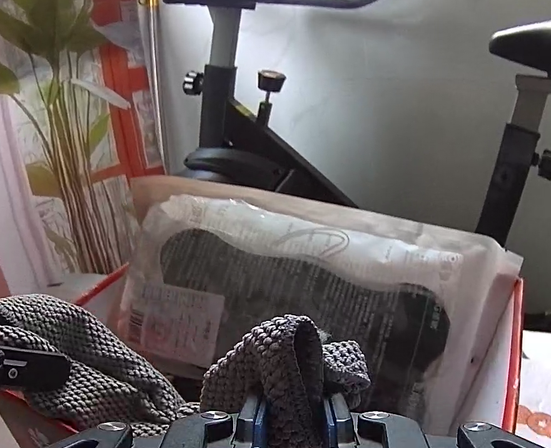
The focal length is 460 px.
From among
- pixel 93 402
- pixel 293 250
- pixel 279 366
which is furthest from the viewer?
pixel 293 250

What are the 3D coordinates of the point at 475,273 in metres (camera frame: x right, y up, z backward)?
(0.129, -0.030, -0.283)

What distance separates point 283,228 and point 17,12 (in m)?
0.541

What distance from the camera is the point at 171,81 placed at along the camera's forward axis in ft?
4.036

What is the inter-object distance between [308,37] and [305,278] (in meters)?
0.917

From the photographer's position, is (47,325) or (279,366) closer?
(279,366)

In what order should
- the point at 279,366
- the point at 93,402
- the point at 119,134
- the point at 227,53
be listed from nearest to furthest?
1. the point at 279,366
2. the point at 93,402
3. the point at 119,134
4. the point at 227,53

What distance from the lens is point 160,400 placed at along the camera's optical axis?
0.761 feet

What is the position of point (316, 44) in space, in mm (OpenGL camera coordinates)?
(94, 437, -1073)

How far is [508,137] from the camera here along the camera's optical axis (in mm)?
705

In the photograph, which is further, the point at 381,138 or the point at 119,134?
the point at 381,138

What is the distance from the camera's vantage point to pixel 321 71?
1092 mm

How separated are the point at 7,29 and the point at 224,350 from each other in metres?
0.557

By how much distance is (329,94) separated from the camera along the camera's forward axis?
110.8cm

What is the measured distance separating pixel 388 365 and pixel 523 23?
91.0 centimetres

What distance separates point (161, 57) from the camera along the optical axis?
121.1 centimetres

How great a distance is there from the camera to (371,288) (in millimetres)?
292

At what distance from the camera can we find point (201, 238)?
1.061 feet

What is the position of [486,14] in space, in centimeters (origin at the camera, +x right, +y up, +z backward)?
(45.0, 47.4, -87.5)

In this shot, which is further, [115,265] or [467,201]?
[467,201]

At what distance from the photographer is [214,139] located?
957mm

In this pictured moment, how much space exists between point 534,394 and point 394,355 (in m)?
0.176

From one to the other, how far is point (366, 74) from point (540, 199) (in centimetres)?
50.0
